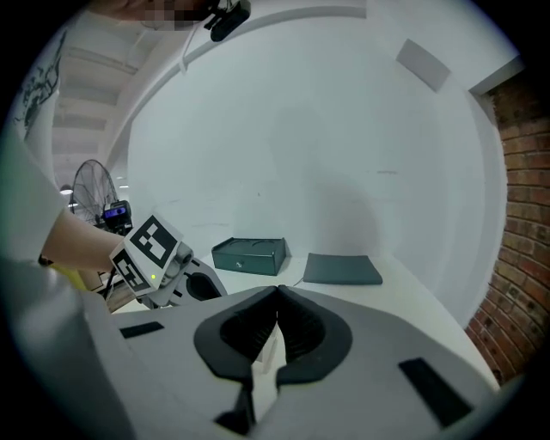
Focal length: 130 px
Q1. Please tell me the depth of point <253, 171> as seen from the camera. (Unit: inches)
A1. 19.9 in

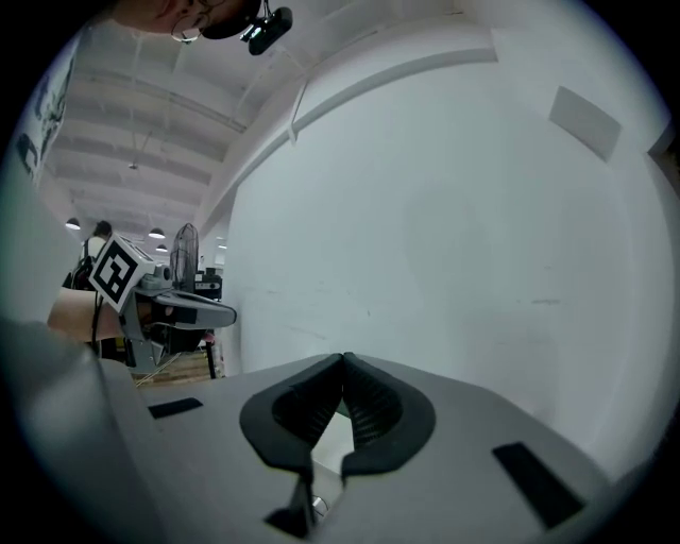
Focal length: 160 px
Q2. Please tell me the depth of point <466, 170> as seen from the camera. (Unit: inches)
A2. 14.1 in

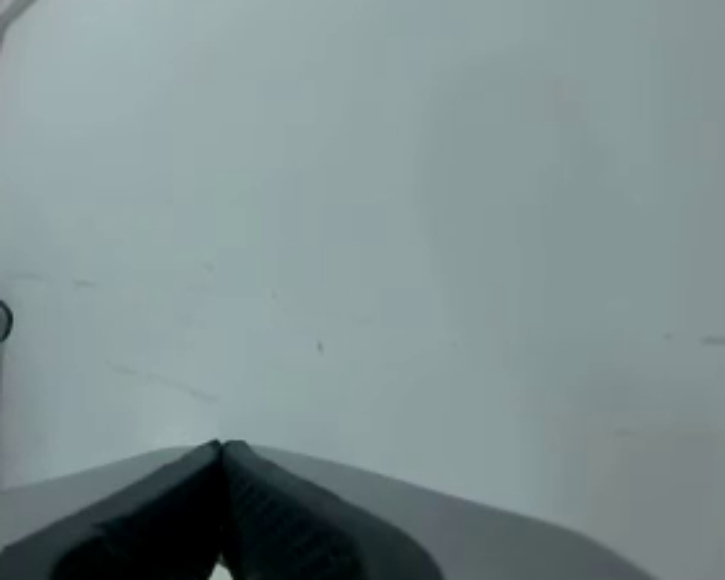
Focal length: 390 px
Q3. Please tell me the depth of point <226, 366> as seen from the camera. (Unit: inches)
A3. 23.3 in

